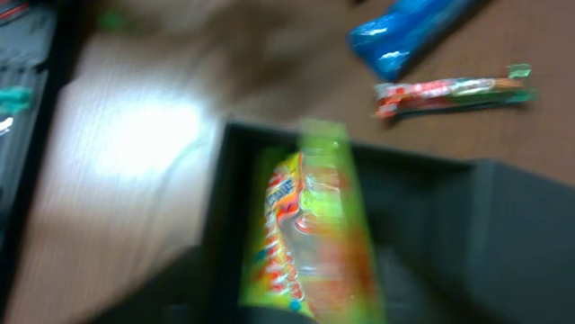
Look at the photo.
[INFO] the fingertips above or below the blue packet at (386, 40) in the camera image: below
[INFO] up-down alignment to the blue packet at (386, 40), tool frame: up by 6.1 cm
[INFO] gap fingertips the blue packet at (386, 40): 23.8 cm
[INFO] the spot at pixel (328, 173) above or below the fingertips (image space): above
